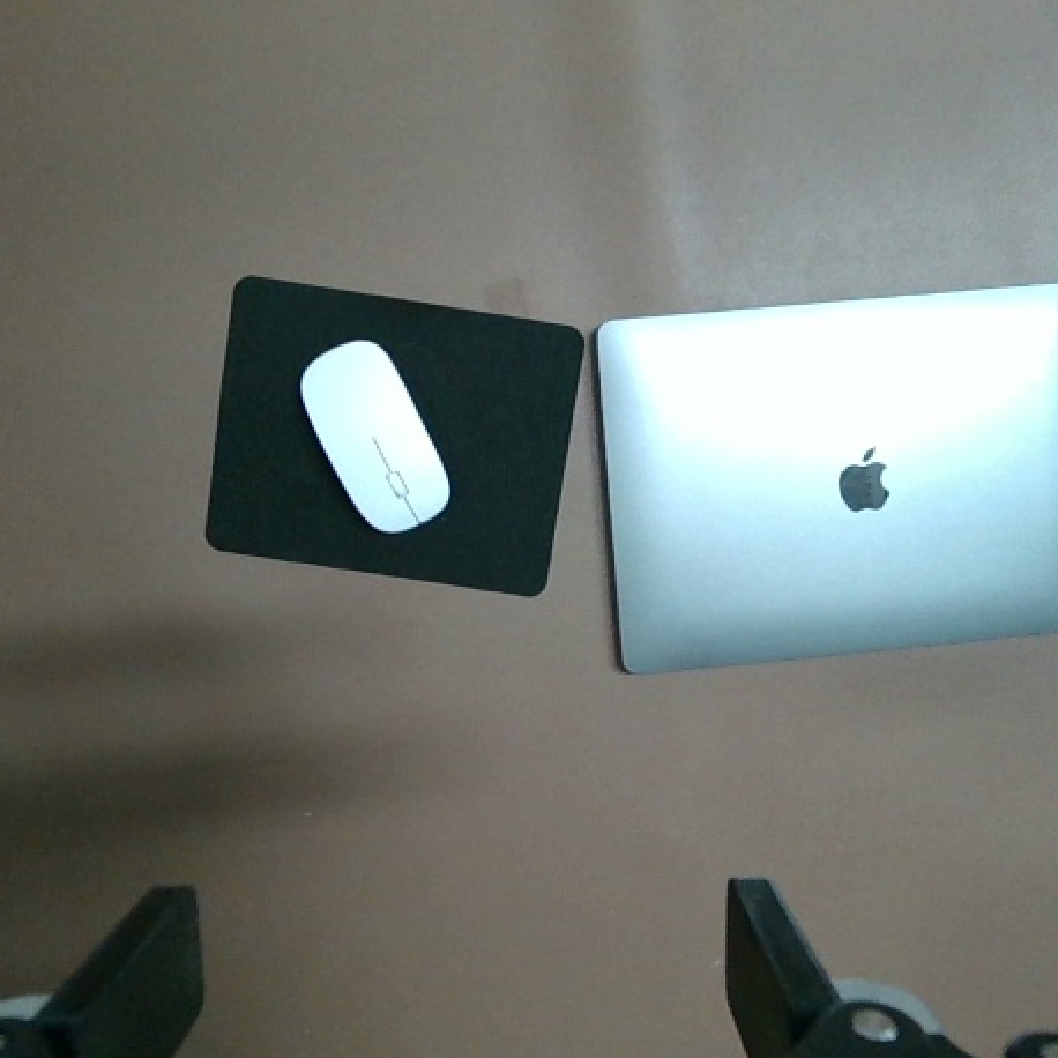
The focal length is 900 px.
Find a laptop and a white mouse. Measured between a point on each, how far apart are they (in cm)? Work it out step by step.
Laptop: pixel (853, 474), depth ≈ 53.3 cm
White mouse: pixel (356, 398), depth ≈ 50.4 cm
Offset across the image ≈ 29.3 cm
Depth offset = 53.3 - 50.4 = 2.9 cm
Straight-line distance = √(offset across the image² + depth offset²) = √(29.3² + 2.9²) = 29.4 cm
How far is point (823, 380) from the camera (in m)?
0.53
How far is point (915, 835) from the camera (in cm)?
57.0
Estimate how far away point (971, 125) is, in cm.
51.5
